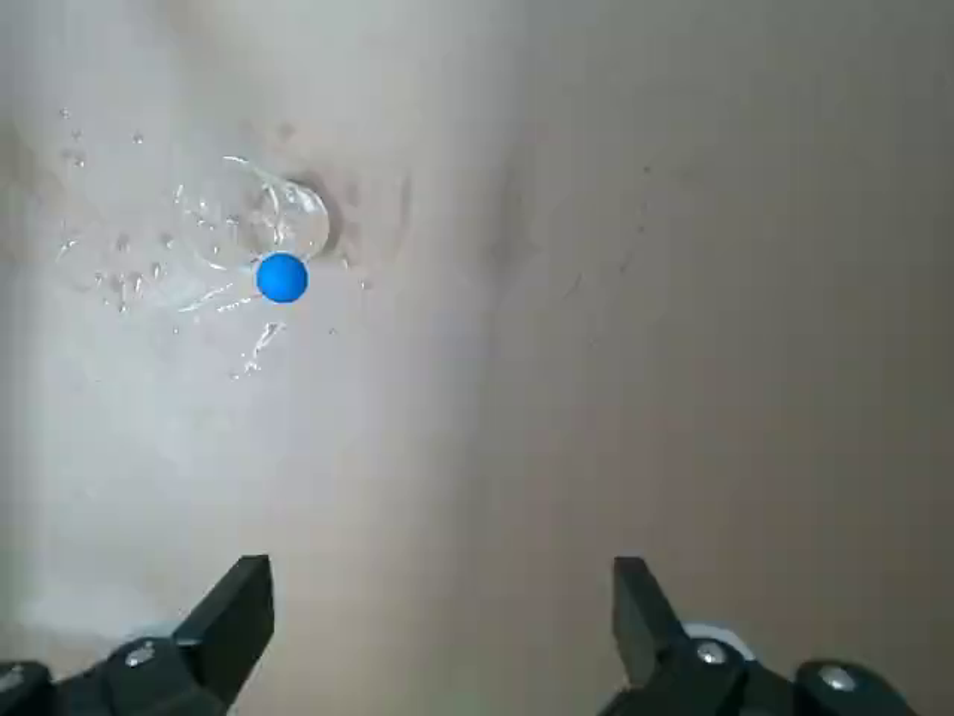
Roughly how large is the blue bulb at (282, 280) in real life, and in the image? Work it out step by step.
Physical size ≈ 3.5 cm
Edge pixels: (282, 252), (282, 302)
Size in pixels = 302 - 252 = 50 px
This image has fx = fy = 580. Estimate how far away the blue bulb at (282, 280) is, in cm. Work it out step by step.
Distance = focal length × physical size / size in pixels = 580 × 3.5 / 50 = 40.6 cm
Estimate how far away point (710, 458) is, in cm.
57.7
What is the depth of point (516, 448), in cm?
59.8
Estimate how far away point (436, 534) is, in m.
0.623
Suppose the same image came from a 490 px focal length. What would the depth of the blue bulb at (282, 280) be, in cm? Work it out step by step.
Distance = focal length × physical size / size in pixels = 490 × 3.5 / 50 = 34.3 cm
